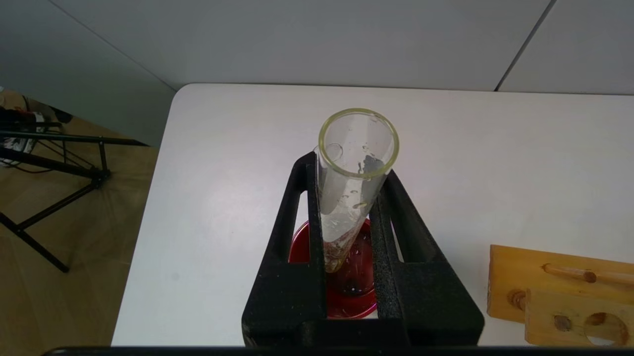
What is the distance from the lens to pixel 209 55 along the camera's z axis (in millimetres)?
351

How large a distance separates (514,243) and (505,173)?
0.07 meters

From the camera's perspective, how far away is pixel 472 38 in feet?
0.84

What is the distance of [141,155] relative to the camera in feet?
4.59

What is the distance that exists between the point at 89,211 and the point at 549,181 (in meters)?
1.64

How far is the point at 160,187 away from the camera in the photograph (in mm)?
407

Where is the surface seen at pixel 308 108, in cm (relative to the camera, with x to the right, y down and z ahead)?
(-0.6, -8.1, 38.3)

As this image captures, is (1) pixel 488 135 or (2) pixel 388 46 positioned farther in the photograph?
(1) pixel 488 135

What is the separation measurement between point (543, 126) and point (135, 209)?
55.89 inches

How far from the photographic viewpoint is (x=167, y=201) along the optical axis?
15.71 inches

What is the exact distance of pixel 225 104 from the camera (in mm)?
413

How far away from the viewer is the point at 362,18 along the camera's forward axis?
9.96 inches

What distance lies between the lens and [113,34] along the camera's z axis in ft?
1.09

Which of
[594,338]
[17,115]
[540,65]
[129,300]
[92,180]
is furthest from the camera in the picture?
[17,115]

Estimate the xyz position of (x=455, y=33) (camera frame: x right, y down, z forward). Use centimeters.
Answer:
(11.3, -11.4, 25.4)

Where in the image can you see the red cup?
(349, 282)

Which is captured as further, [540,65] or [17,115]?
[17,115]

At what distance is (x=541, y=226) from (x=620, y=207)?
0.219ft
